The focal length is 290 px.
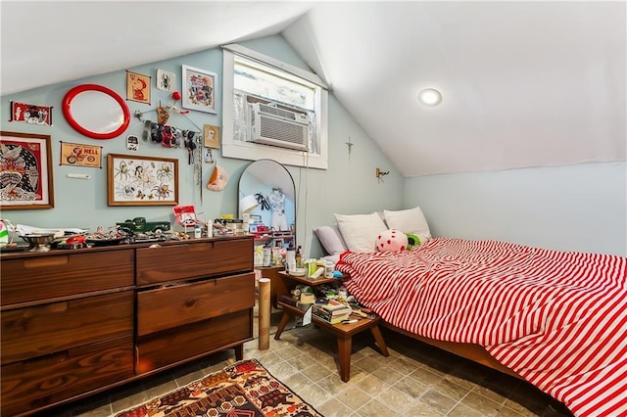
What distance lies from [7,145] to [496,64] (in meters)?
3.16

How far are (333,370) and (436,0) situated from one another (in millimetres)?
2530

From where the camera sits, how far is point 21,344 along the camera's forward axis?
46.1 inches

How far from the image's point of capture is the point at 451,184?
3459 mm

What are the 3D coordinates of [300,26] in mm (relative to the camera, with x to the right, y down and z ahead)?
(-116, -1601, 2559)

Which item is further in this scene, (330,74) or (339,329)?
(330,74)

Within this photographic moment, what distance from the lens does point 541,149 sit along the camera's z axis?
8.82 feet

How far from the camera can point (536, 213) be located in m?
2.86

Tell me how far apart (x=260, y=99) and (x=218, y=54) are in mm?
474

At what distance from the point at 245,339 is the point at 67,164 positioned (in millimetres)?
1472

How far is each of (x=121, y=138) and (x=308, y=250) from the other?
1.77 metres

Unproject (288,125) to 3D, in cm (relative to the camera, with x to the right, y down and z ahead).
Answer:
(-23, -76, 266)

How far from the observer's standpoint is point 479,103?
8.39 ft

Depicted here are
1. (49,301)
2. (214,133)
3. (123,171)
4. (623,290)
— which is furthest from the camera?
(214,133)

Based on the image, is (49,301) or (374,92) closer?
(49,301)

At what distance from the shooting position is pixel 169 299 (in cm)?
152

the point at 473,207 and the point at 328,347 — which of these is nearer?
the point at 328,347

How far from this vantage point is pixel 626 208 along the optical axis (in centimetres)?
242

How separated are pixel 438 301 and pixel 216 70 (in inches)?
89.1

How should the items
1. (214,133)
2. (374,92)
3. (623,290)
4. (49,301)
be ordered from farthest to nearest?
(374,92) → (214,133) → (623,290) → (49,301)

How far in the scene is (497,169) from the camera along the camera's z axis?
3.09 metres

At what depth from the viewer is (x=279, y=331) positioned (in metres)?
2.16

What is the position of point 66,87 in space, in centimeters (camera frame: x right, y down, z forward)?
(-141, -69, 166)
